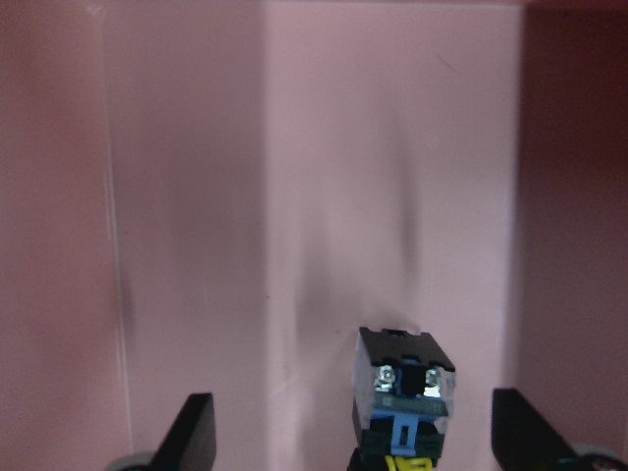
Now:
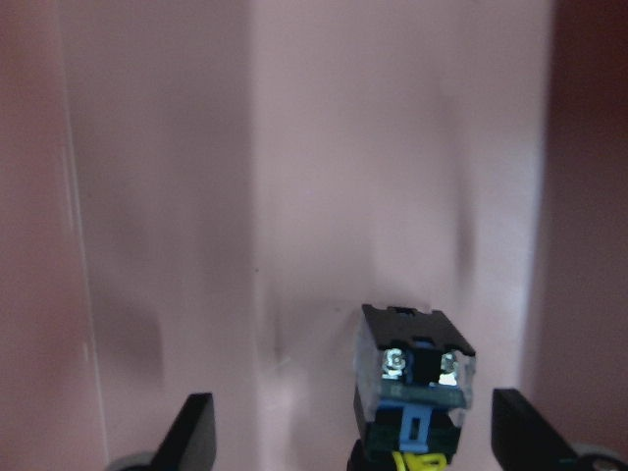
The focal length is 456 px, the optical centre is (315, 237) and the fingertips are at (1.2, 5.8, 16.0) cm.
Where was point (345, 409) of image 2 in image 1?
[345, 417]
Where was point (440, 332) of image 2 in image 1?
[425, 350]
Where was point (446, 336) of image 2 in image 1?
[431, 354]
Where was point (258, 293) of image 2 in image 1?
[269, 317]
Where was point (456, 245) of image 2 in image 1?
[441, 276]
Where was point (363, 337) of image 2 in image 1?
[360, 355]
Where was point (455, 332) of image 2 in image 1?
[439, 350]
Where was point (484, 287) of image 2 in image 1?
[466, 311]
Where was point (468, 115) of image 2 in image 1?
[448, 164]
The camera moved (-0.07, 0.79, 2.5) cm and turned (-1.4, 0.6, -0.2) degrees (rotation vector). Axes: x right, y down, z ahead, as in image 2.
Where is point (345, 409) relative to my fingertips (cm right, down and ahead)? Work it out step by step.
Match in image 1: (345, 417)
Lens distortion: small
Without the rotation = (345, 417) rotated by (1.4, -0.6, 0.2) degrees = (339, 404)
Shift in x = 339 − 345 = -6 px, too small to triangulate
Depth by eye ≈ 17.2 cm
Right of the camera = (x − centre x) × depth ÷ focal length = (345 − 315) × 17.2 ÷ 456 = 1.1 cm
Down from the camera = (y − centre y) × depth ÷ focal length = (409 − 237) × 17.2 ÷ 456 = 6.5 cm
From the fingertips = (right, down, depth) − fingertips = (1.1, 6.5, 17.2) − (1.2, 5.8, 16.0) = (-0.1, 0.7, 1.2) cm
Between the fingers? maybe
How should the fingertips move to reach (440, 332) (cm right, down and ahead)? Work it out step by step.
Match in image 1: (425, 350)
Lens distortion: small
Without the rotation = (425, 350) rotated by (1.4, -0.6, 0.2) degrees = (419, 338)
Shift in x = 419 − 440 = -21 px
Pixels from centre = 419 − 315 = 104 px
Depth = (focal length × move right − pixels from centre × move ahead) ÷ shift = (456 × (-0.07) − 104 × 2.5) ÷ (-21) = (-31.92 − 260) ÷ (-21) = -291.92 ÷ (-21) = 13.9 cm
Right of the camera = (x − centre x) × depth ÷ focal length = (440 − 315) × 13.9 ÷ 456 = 3.8 cm
Down from the camera = (y − centre y) × depth ÷ focal length = (332 − 237) × 13.9 ÷ 456 = 2.9 cm
From the fingertips = (right, down, depth) − fingertips = (3.8, 2.9, 13.9) − (1.2, 5.8, 16.0) = (2.6, -2.9, -2.1) cm
Between the fingers? no
